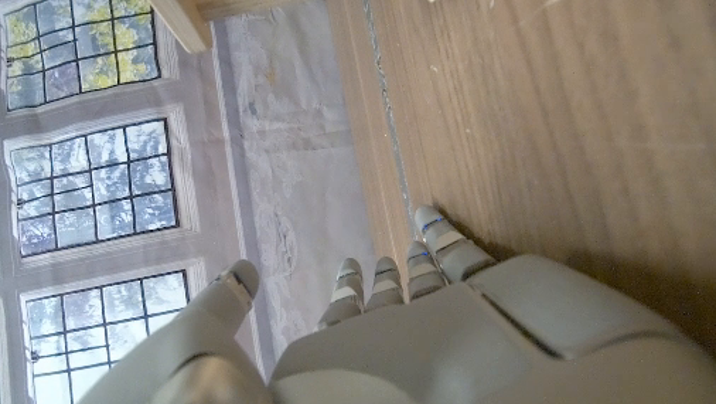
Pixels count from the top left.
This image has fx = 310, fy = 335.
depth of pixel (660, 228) Depth: 73 millimeters.
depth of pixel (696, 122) Depth: 64 millimeters.
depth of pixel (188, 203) Depth: 492 millimeters.
